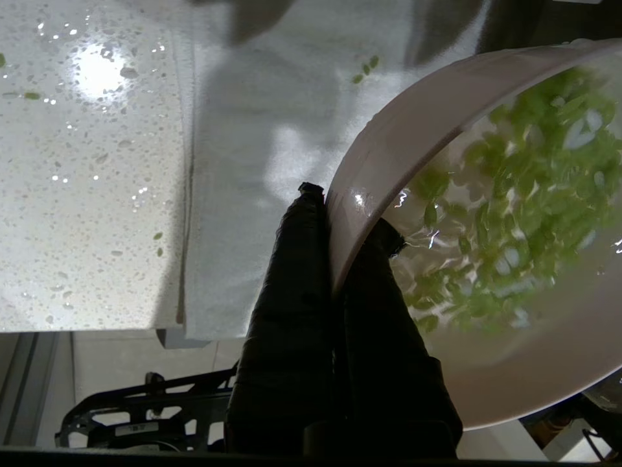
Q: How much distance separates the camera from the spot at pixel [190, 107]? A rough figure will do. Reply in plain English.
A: From the viewpoint of this photo, the spot at pixel [190, 107] is 11 inches away.
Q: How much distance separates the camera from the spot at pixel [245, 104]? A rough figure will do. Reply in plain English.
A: From the viewpoint of this photo, the spot at pixel [245, 104] is 12 inches away.
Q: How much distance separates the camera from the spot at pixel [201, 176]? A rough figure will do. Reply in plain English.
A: From the viewpoint of this photo, the spot at pixel [201, 176] is 13 inches away.
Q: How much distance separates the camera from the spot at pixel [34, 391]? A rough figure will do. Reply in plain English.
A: From the viewpoint of this photo, the spot at pixel [34, 391] is 42 inches away.
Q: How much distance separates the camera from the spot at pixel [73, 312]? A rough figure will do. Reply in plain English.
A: From the viewpoint of this photo, the spot at pixel [73, 312] is 14 inches away.
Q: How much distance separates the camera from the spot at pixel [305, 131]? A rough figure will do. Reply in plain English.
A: From the viewpoint of this photo, the spot at pixel [305, 131] is 13 inches away.
